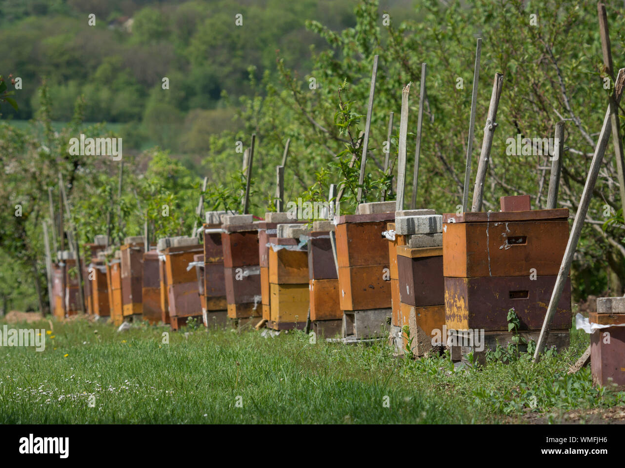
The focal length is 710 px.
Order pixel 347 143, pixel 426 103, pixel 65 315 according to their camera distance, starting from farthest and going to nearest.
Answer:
1. pixel 65 315
2. pixel 426 103
3. pixel 347 143

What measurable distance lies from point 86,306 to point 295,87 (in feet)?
44.1

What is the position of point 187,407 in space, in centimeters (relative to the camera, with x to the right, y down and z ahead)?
(-109, 152, 621)

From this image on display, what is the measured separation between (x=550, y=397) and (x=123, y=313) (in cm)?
1562

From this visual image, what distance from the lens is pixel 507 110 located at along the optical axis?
12.4m

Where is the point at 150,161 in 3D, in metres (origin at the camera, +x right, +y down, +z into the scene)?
(-8.03, -3.60, 35.07)

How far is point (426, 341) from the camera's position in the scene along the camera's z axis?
7.85 m

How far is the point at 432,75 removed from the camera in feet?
57.1

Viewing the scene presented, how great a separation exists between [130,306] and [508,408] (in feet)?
48.3

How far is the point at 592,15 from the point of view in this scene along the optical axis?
1846 cm

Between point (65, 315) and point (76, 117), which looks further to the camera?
point (76, 117)

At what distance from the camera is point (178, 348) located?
10.3 meters

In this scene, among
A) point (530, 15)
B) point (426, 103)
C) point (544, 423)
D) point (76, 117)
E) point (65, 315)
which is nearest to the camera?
point (544, 423)

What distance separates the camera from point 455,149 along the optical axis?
50.7 feet

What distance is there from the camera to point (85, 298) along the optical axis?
87.2ft

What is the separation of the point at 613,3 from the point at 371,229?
1175 cm

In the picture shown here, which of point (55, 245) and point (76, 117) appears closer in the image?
point (55, 245)

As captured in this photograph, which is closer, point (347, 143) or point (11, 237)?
point (347, 143)

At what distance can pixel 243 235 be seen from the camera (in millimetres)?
12462

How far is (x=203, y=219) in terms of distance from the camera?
17862mm

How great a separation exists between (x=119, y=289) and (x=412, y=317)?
45.9 ft

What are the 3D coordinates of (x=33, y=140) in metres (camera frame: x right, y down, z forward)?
(-12.12, -4.07, 30.75)

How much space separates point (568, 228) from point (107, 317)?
18.9 metres
